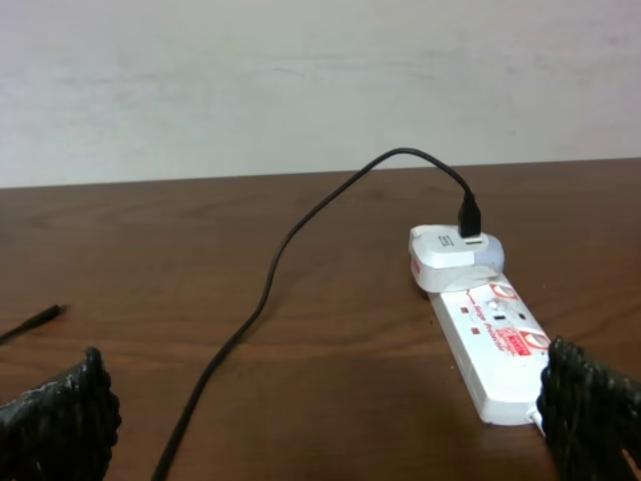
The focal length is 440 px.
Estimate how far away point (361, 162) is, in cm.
61.7
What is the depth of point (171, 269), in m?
0.430
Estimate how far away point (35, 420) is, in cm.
7.2
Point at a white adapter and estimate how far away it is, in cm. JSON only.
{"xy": [497, 338], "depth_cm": 29.6}
